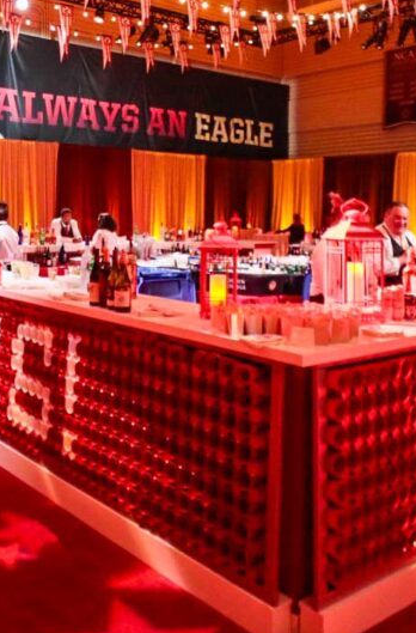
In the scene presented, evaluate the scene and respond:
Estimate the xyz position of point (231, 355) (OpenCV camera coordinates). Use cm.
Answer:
(8, 14, 259)

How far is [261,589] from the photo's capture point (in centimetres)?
252

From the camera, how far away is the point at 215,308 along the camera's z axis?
8.80ft

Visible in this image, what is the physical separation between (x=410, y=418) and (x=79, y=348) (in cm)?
149

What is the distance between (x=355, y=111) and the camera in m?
15.7

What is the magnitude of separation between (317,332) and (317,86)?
15.4m

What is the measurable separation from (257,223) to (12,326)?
46.3 ft

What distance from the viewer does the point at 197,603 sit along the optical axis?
273cm

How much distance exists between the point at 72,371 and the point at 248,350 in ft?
3.93

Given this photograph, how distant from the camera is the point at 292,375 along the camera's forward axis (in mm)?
2406

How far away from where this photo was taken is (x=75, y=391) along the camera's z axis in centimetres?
333

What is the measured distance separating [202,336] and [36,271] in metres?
2.11

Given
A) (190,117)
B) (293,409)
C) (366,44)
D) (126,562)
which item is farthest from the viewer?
(190,117)

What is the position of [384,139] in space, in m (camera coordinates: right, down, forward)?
(3.89, -3.91, 15.14)

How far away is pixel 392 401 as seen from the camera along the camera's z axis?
2.67 meters

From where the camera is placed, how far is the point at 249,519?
2501 millimetres

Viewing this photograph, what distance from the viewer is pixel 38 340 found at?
3.57 meters

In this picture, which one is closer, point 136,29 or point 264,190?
point 136,29

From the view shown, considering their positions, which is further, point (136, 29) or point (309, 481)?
point (136, 29)

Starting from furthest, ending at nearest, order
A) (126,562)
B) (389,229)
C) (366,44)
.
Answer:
(366,44) → (389,229) → (126,562)

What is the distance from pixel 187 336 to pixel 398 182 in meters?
12.9

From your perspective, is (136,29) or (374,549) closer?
(374,549)

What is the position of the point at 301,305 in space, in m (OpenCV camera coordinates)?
(0.38, -0.05, 2.90)
